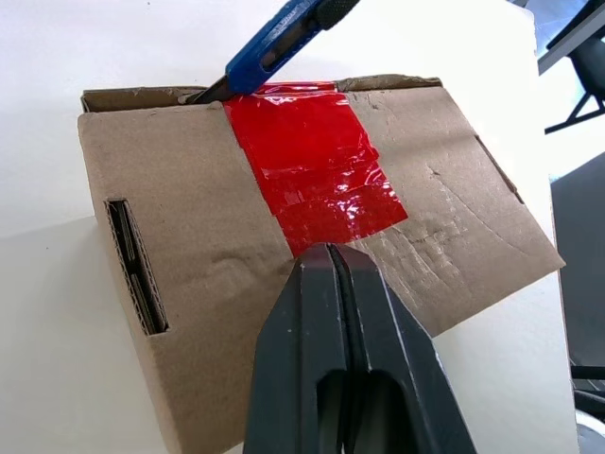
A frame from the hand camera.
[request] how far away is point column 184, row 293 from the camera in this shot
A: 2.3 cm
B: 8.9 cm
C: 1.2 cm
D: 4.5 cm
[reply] B: 8.9 cm
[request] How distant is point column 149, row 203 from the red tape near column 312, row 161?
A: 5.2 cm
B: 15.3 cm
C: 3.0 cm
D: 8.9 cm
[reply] A: 5.2 cm
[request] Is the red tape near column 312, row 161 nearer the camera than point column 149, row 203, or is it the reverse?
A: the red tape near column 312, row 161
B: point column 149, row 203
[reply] B: point column 149, row 203
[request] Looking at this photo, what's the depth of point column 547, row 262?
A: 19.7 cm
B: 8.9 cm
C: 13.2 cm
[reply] C: 13.2 cm
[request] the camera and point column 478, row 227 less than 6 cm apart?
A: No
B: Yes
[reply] A: No
